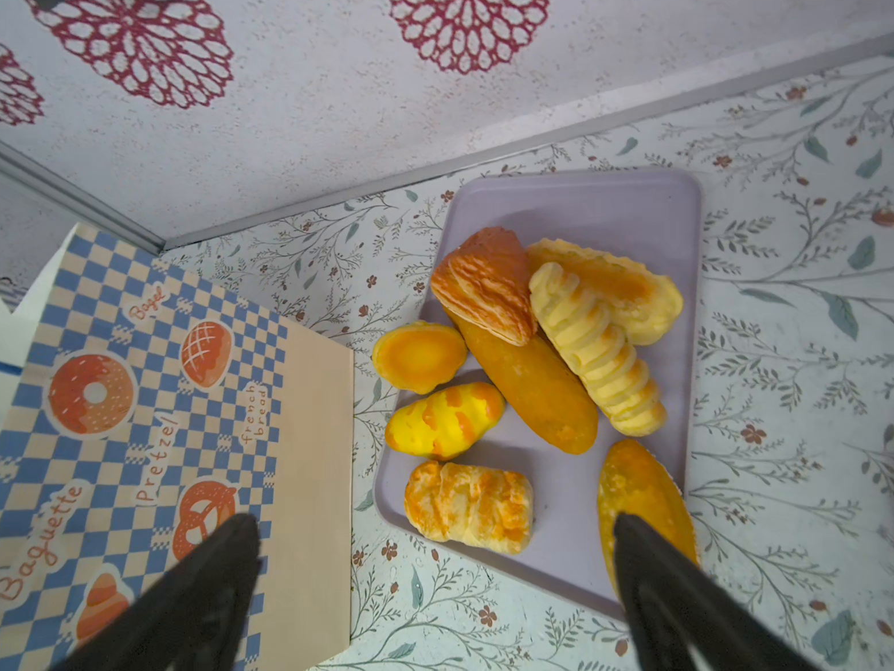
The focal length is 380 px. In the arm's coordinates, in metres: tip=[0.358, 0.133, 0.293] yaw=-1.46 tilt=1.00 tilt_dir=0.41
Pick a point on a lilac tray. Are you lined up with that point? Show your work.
Lilac tray: pixel (626, 213)
Where the gripper would land if lowered straight down: (570, 526)
Gap right in the image ≈ 0.099 m
Gap up in the image ≈ 0.273 m
Image right, in the arm's axes = (cos(yaw), sin(yaw)) = (cos(-1.46), sin(-1.46)) = (0.111, -0.994)
Image up, in the arm's axes = (-sin(yaw), cos(yaw)) = (0.994, 0.111)
Move = gap right × image right + gap up × image up = 0.099 × (0.111, -0.994) + 0.273 × (0.994, 0.111) = (0.282, -0.068) m
Target = tip + move = (0.358, 0.133) + (0.282, -0.068) = (0.640, 0.065) m
Length of the move = √(0.282² + (-0.068)²) = 0.290 m
Lined up (within 0.02 m)? 0.290 ≥ 0.02, so no
